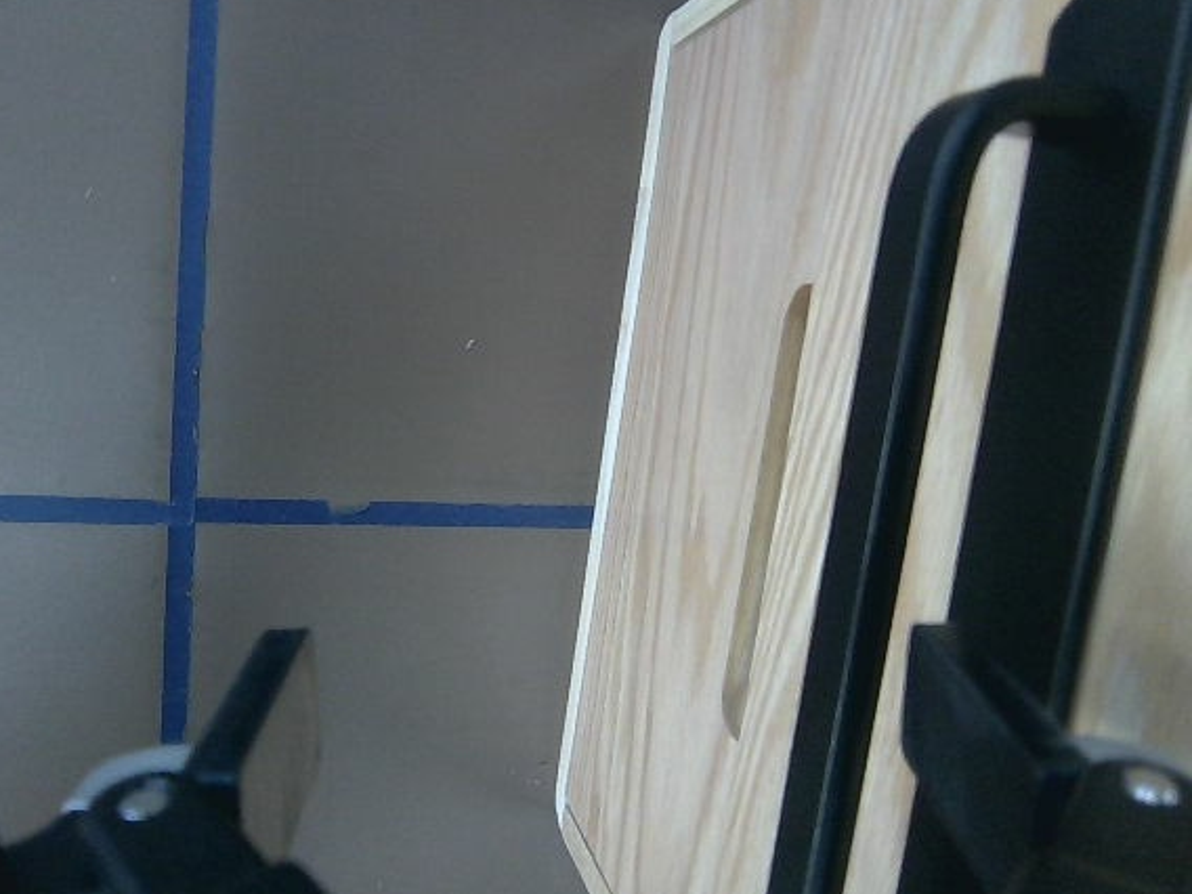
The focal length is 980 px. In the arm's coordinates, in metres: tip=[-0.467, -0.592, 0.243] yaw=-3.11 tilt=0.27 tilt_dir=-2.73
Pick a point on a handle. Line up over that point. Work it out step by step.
Handle: at (1025, 336)
Spot straight below the gripper: (432, 454)
Gap right in the image: about 0.065 m
Gap up in the image: about 0.050 m
Image right, in the arm's axes = (cos(yaw), sin(yaw)) = (cos(-3.11), sin(-3.11)) = (-1.000, -0.032)
Image up, in the arm's axes = (-sin(yaw), cos(yaw)) = (0.032, -1.000)
Move = gap right * image right + gap up * image up = 0.065 * (-1.000, -0.032) + 0.050 * (0.032, -1.000) = (-0.063, -0.052) m
Goal = tip + move = (-0.467, -0.592) + (-0.063, -0.052) = (-0.530, -0.644) m
Length of the move = sqrt((-0.063)^2 + (-0.052)^2) = 0.082 m
Lined up before moving (within 0.02 m)? 0.082 >= 0.02, so no
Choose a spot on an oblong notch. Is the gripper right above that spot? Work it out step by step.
Oblong notch: at (769, 506)
Spot straight below the gripper: (432, 454)
Gap right in the image: about 0.070 m
Gap up in the image: about 0.004 m
Image right, in the arm's axes = (cos(yaw), sin(yaw)) = (cos(-3.11), sin(-3.11)) = (-1.000, -0.032)
Image up, in the arm's axes = (-sin(yaw), cos(yaw)) = (0.032, -1.000)
Move = gap right * image right + gap up * image up = 0.070 * (-1.000, -0.032) + 0.004 * (0.032, -1.000) = (-0.070, -0.006) m
Goal = tip + move = (-0.467, -0.592) + (-0.070, -0.006) = (-0.537, -0.598) m
Length of the move = sqrt((-0.070)^2 + (-0.006)^2) = 0.070 m
Lined up (within 0.02 m)? 0.070 >= 0.02, so no
